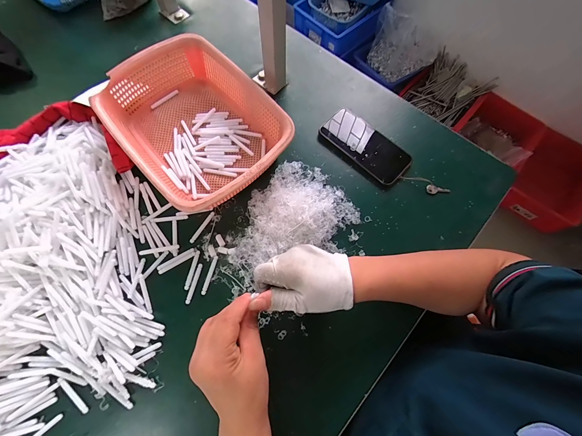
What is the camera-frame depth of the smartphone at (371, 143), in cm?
45.3
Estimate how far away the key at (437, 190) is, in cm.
43.4
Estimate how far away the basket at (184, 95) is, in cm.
42.9
